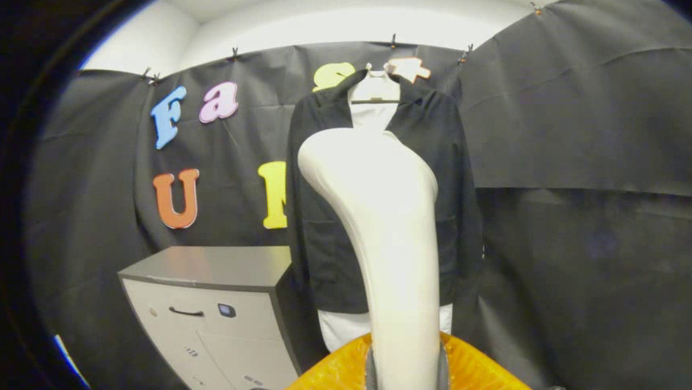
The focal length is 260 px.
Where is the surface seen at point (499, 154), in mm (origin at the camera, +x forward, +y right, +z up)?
(755, 505, 177)

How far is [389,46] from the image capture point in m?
0.999

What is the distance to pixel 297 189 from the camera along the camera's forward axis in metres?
0.592

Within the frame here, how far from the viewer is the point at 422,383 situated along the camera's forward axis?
7.8 cm

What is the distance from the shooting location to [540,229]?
22.41 inches

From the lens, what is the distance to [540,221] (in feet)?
1.878

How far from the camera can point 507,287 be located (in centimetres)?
68.4

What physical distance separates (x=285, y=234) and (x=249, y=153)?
1.377 feet

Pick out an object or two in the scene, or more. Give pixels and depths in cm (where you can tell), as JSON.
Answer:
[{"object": "black jacket", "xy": [445, 202], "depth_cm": 50.8}, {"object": "cream-white garment steamer", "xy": [393, 258]}, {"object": "white shirt", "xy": [373, 110], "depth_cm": 57.1}]

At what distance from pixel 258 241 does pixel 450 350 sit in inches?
41.73

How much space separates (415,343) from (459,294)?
53.6 centimetres

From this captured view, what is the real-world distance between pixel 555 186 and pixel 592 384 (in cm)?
66.1

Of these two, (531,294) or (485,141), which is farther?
(485,141)

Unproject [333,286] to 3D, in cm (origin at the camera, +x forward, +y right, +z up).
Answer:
(52.6, -3.3, -22.0)

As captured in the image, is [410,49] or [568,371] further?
[410,49]

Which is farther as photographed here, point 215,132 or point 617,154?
point 215,132

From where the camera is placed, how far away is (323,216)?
1.776ft

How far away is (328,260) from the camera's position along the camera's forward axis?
53.0 cm
